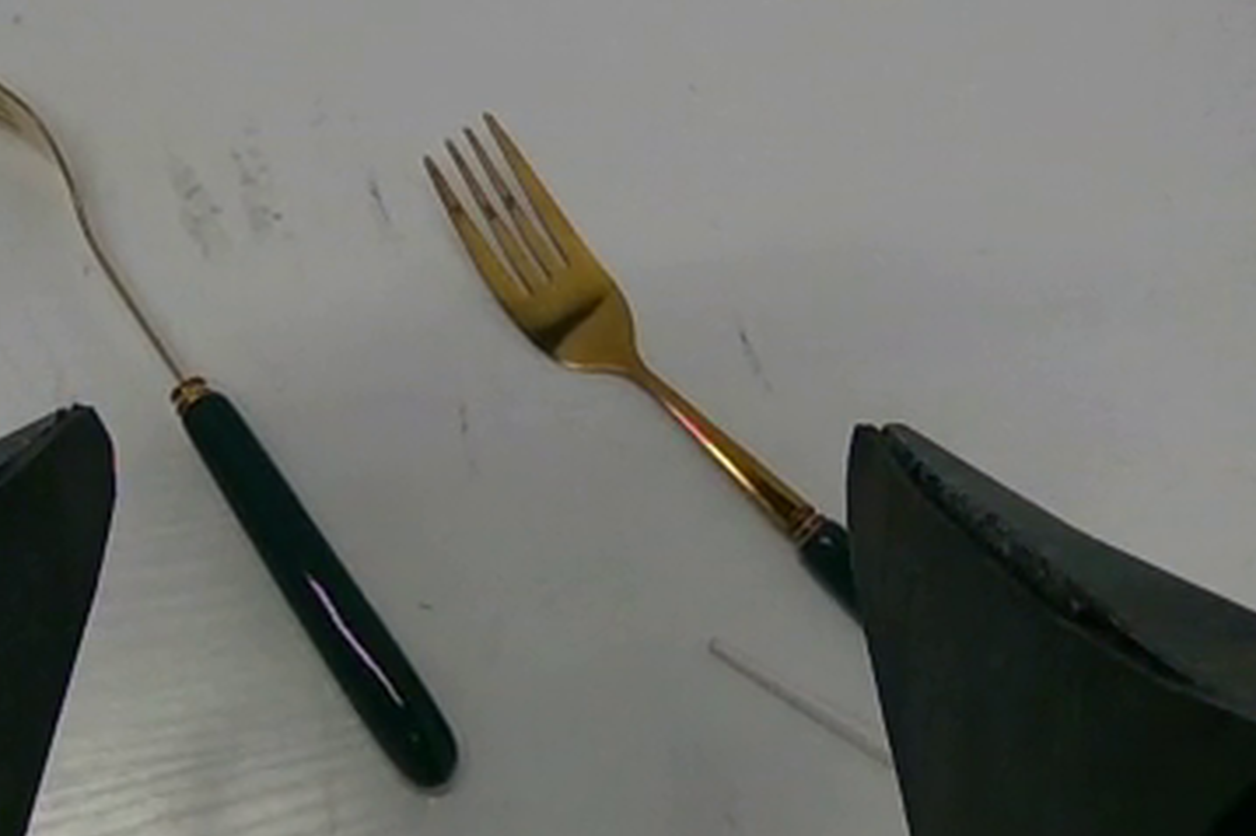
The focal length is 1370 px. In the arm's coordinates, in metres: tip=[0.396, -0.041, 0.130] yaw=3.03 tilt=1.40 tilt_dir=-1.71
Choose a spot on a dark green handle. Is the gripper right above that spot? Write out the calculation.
Dark green handle: pixel (372, 669)
Spot straight below the gripper: (419, 686)
Offset right in the image ≈ -0.008 m
Offset up in the image ≈ 0.003 m
Image right, in the arm's axes = (cos(yaw), sin(yaw)) = (cos(3.03), sin(3.03)) = (-0.994, 0.111)
Image up, in the arm's axes = (-sin(yaw), cos(yaw)) = (-0.111, -0.994)
Move = offset right * image right + offset up * image up = -0.008 * (-0.994, 0.111) + 0.003 * (-0.111, -0.994) = (0.008, -0.004) m
Goal = tip + move = (0.396, -0.041) + (0.008, -0.004) = (0.404, -0.045) m
Distance to move = sqrt(0.008^2 + (-0.004)^2) = 0.009 m
Lined up (within 0.02 m)? 0.009 < 0.02, so yes
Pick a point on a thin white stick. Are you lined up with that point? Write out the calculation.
Thin white stick: pixel (816, 711)
Spot straight below the gripper: (419, 686)
Offset right in the image ≈ 0.076 m
Offset up in the image ≈ 0.001 m
Image right, in the arm's axes = (cos(yaw), sin(yaw)) = (cos(3.03), sin(3.03)) = (-0.994, 0.111)
Image up, in the arm's axes = (-sin(yaw), cos(yaw)) = (-0.111, -0.994)
Move = offset right * image right + offset up * image up = 0.076 * (-0.994, 0.111) + 0.001 * (-0.111, -0.994) = (-0.076, 0.007) m
Goal = tip + move = (0.396, -0.041) + (-0.076, 0.007) = (0.320, -0.034) m
Distance to move = sqrt((-0.076)^2 + 0.007^2) = 0.076 m
Lined up (within 0.02 m)? 0.076 >= 0.02, so no
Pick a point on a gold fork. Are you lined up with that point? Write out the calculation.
Gold fork: pixel (537, 260)
Spot straight below the gripper: (419, 686)
Offset right in the image ≈ 0.021 m
Offset up in the image ≈ 0.091 m
Image right, in the arm's axes = (cos(yaw), sin(yaw)) = (cos(3.03), sin(3.03)) = (-0.994, 0.111)
Image up, in the arm's axes = (-sin(yaw), cos(yaw)) = (-0.111, -0.994)
Move = offset right * image right + offset up * image up = 0.021 * (-0.994, 0.111) + 0.091 * (-0.111, -0.994) = (-0.031, -0.088) m
Goal = tip + move = (0.396, -0.041) + (-0.031, -0.088) = (0.365, -0.129) m
Distance to move = sqrt((-0.031)^2 + (-0.088)^2) = 0.093 m
Lined up (within 0.02 m)? 0.093 >= 0.02, so no
